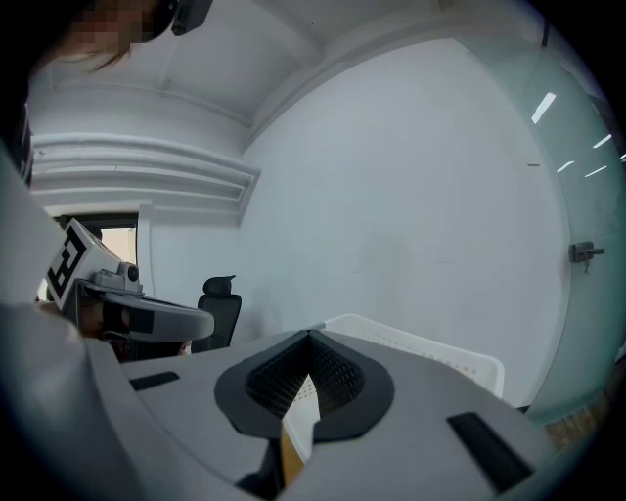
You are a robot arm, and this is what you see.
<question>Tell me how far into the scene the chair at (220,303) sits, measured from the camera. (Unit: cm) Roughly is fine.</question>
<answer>Maybe 98 centimeters.</answer>
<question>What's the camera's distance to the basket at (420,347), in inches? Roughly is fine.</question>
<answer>The basket at (420,347) sits about 10 inches away.</answer>
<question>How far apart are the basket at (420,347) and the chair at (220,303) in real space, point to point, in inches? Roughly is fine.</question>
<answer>About 47 inches, straight-line.</answer>
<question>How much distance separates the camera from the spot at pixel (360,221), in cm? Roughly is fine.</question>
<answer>That's 83 centimeters.</answer>
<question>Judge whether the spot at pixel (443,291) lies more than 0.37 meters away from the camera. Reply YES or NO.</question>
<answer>YES.</answer>
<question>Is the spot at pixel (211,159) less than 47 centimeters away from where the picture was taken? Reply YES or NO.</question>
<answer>NO.</answer>
